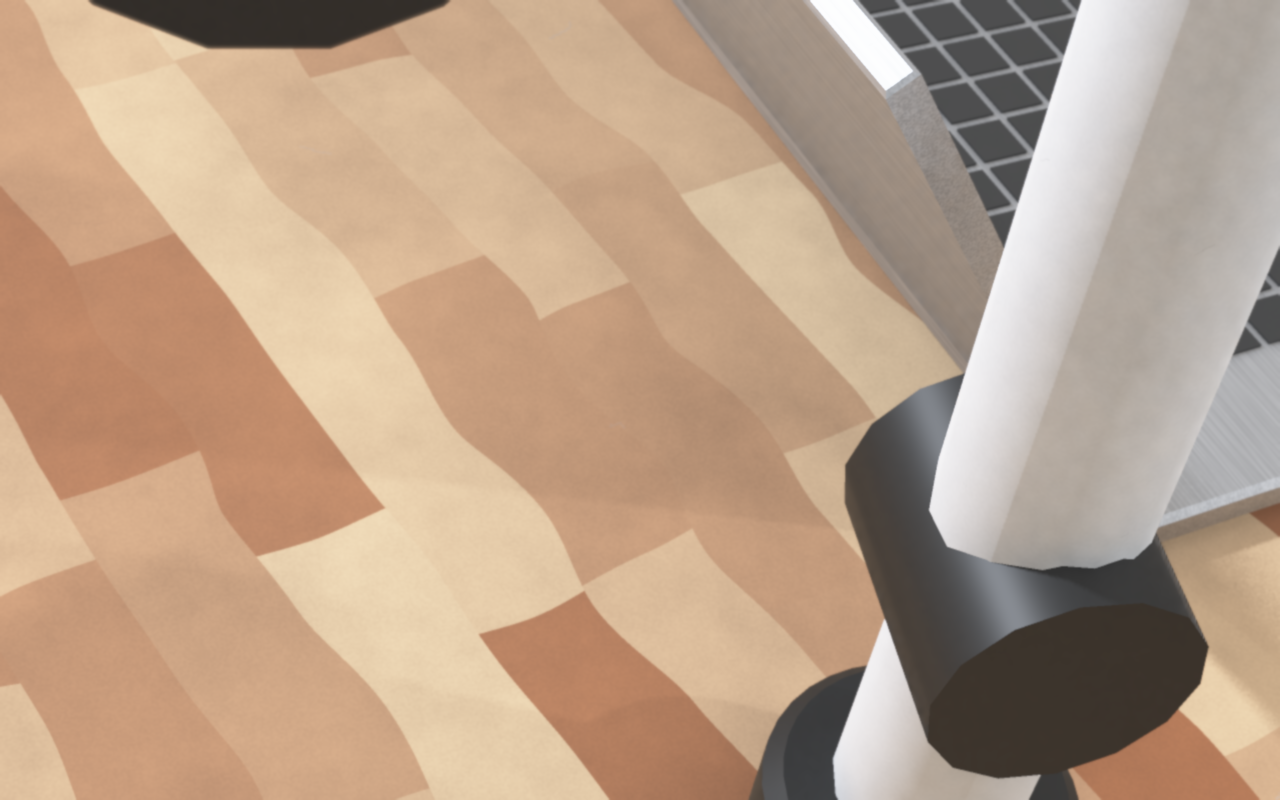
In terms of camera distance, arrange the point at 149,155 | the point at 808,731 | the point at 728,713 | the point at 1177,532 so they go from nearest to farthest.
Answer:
1. the point at 808,731
2. the point at 728,713
3. the point at 1177,532
4. the point at 149,155

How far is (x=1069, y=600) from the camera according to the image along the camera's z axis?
0.407 metres

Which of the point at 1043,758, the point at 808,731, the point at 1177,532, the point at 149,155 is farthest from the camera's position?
the point at 149,155

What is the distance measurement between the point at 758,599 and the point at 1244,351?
17.4 centimetres

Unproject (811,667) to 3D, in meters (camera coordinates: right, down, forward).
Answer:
(0.043, 0.067, 0.562)

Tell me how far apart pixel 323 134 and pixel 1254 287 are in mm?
365

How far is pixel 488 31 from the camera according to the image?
2.363 feet

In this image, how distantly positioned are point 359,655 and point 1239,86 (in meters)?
0.285

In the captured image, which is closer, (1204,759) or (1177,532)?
(1204,759)

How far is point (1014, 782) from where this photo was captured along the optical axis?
1.526 feet

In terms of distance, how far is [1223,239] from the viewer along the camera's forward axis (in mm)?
354

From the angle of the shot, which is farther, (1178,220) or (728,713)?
(728,713)

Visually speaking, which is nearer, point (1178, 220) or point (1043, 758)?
point (1178, 220)

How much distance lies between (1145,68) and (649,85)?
0.387m

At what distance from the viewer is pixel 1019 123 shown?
706mm

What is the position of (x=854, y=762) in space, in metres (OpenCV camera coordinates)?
(0.046, 0.077, 0.483)

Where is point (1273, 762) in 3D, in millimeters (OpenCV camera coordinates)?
(158, 90, 563)

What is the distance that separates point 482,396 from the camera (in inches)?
23.99

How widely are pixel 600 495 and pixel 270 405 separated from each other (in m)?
0.090

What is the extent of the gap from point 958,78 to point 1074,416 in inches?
13.80

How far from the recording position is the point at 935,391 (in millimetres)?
445

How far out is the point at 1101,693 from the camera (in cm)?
42.9

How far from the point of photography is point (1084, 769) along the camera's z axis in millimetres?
553
